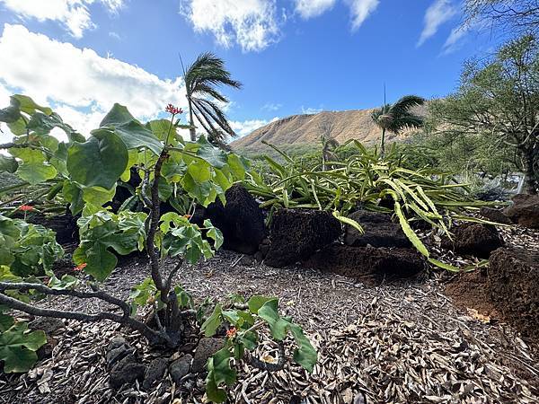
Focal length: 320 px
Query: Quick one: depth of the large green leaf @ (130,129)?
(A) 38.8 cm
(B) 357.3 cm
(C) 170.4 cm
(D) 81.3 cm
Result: D
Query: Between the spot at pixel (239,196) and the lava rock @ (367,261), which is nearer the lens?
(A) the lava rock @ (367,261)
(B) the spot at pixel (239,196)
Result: A
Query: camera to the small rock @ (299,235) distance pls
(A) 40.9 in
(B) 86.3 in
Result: B
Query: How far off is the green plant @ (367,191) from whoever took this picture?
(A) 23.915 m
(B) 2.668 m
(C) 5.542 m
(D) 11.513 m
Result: B
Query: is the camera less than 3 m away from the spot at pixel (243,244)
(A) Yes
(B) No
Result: A
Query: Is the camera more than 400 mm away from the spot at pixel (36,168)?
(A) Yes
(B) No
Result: A
